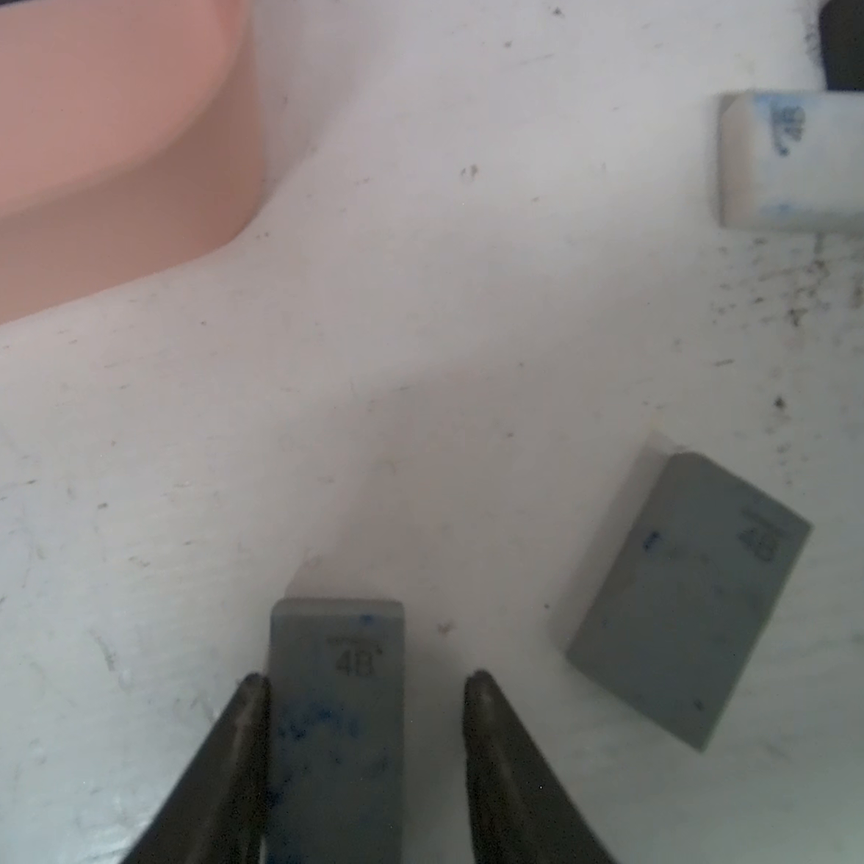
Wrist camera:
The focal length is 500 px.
In a mirror-image copy of this picture, where would the white eraser @ (829,161) be relative to the dark grey eraser @ (677,617): left or right?
left

In the camera image, which way does the gripper travel when it goes straight from the white eraser @ (829,161) over to the dark grey eraser @ (677,617): right or left?
left

Suppose the image is mirrored top-to-bottom; is the dark grey eraser @ (677,617) then positioned lower in it than the white eraser @ (829,161)?
no

